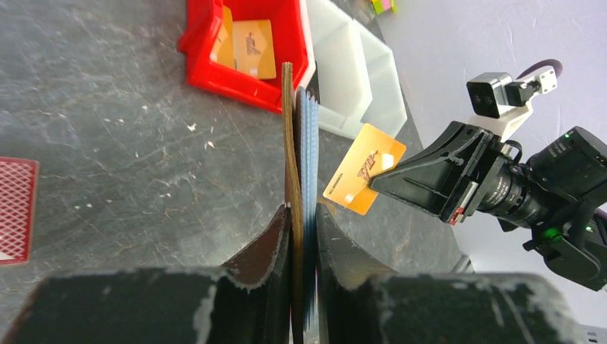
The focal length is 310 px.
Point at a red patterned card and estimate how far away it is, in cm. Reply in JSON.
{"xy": [14, 210], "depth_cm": 18.6}
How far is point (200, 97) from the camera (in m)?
0.330
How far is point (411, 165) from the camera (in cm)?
31.3
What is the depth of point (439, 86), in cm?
75.9
